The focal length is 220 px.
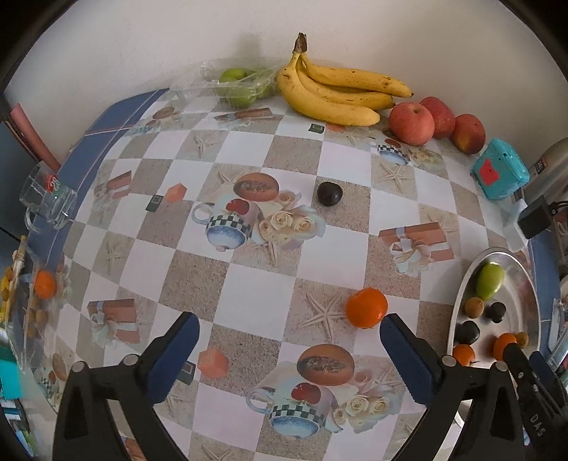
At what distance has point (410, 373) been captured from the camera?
7.0cm

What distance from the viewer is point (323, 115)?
0.27 metres

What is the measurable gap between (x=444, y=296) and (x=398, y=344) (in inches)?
6.48

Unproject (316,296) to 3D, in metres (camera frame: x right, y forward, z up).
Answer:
(0.027, 0.197, -0.043)

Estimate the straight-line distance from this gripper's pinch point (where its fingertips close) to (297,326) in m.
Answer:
0.07

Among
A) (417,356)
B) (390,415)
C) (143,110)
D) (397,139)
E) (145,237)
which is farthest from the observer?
(143,110)

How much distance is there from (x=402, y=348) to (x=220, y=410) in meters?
0.17

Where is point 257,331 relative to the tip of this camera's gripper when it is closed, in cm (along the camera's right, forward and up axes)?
(-2.7, 5.6, -3.8)

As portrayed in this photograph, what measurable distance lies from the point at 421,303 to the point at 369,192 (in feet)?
0.45

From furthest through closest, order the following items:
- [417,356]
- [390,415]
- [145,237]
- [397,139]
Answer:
[397,139], [145,237], [390,415], [417,356]

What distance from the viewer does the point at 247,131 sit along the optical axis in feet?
0.90

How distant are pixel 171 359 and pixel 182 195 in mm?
215

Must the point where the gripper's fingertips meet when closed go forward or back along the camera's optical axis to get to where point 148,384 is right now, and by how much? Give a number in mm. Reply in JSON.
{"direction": "back", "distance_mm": 76}

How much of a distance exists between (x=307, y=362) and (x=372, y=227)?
152mm

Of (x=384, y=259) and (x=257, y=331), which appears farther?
(x=384, y=259)

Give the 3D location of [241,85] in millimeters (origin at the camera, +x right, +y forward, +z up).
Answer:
(-67, 249, 243)

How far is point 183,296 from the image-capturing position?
197 mm

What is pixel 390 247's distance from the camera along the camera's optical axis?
0.21 meters

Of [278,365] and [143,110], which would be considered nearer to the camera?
[278,365]

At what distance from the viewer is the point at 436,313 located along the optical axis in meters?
0.19

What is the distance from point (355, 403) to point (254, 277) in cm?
15.8

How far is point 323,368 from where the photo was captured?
17.4 centimetres

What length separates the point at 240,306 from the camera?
19.4cm

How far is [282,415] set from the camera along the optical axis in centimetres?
15.6

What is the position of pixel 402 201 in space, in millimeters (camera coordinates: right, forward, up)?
(139, 233, 58)

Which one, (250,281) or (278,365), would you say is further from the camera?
(250,281)

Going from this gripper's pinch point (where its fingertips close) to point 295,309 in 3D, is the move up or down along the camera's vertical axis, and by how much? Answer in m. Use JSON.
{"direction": "down", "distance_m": 0.019}
